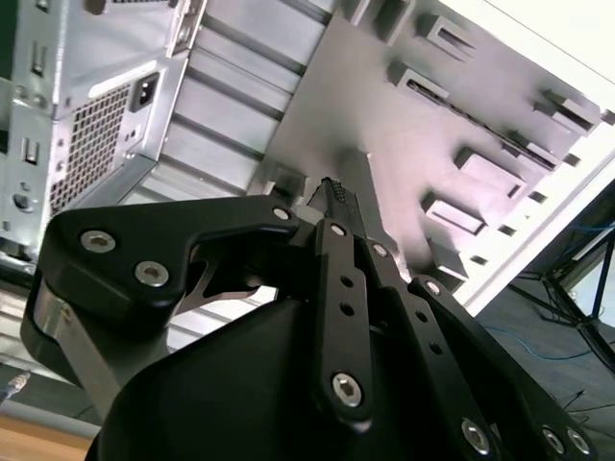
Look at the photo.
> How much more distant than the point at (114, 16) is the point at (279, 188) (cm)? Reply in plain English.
17.1 cm, approximately.
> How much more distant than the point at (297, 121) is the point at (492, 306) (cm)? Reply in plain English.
117.8 cm, approximately.
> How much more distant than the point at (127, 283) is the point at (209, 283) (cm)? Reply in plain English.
3.9 cm, approximately.
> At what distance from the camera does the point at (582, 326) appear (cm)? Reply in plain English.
Roughly 106.7 cm.
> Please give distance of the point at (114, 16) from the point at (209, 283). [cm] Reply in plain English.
12.1 cm
